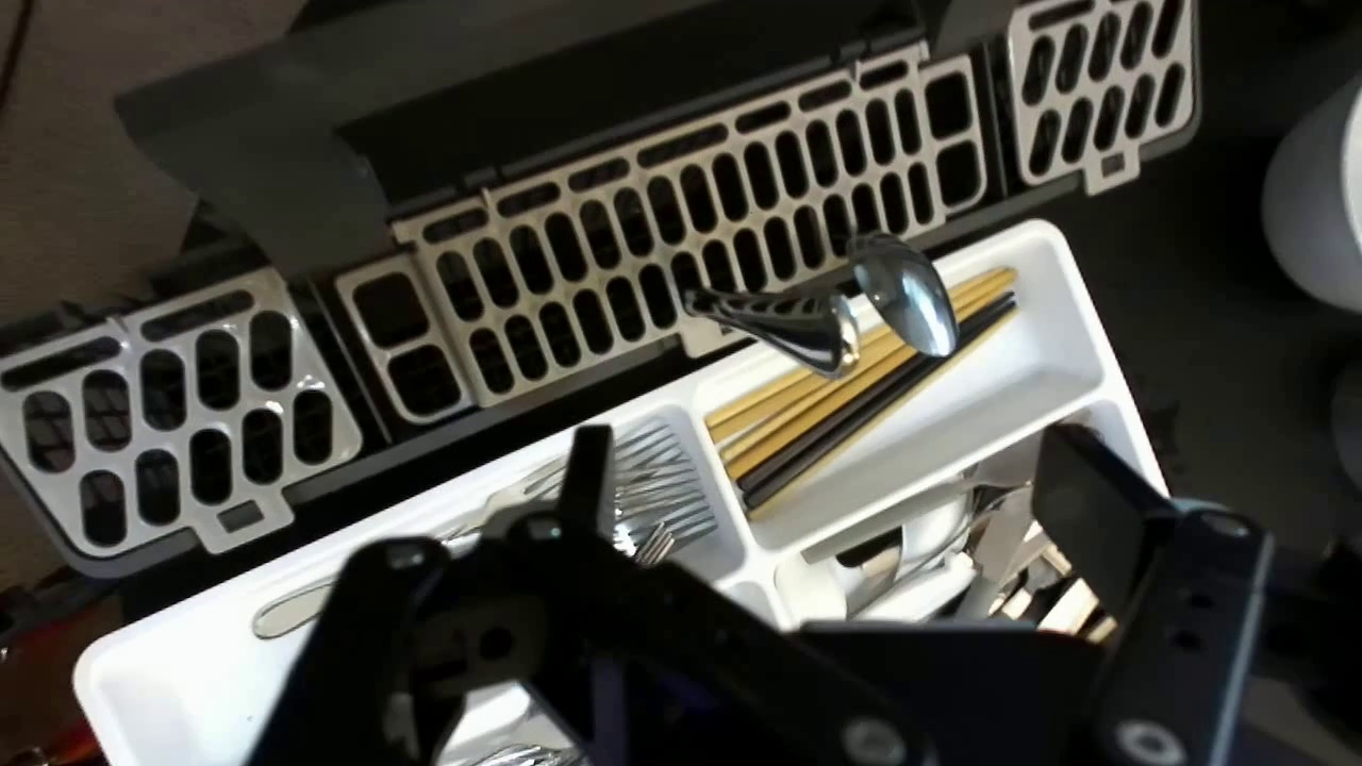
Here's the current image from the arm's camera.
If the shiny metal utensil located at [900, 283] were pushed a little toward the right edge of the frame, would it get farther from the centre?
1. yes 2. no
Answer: 1. yes
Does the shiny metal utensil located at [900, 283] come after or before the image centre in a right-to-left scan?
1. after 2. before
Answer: 2. before
